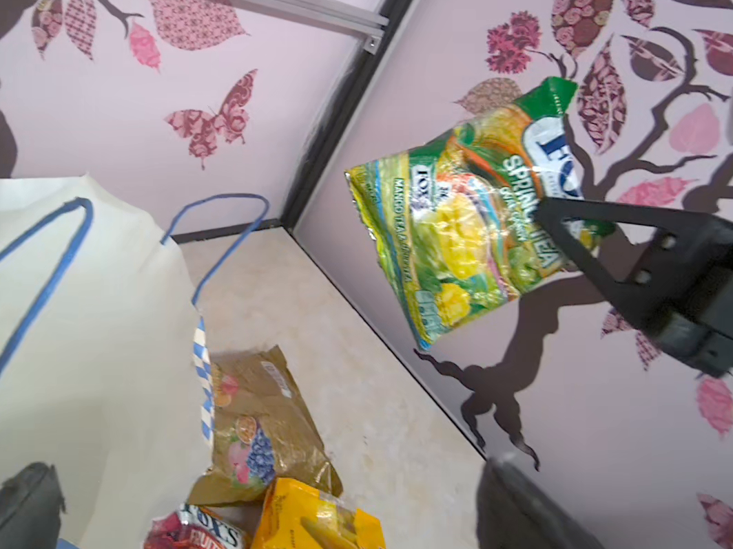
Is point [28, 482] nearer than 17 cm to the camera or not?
Yes
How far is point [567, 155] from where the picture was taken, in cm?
30.9 cm
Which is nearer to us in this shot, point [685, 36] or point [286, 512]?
Point [286, 512]
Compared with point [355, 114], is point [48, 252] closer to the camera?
Yes
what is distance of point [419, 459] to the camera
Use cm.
74.3 cm
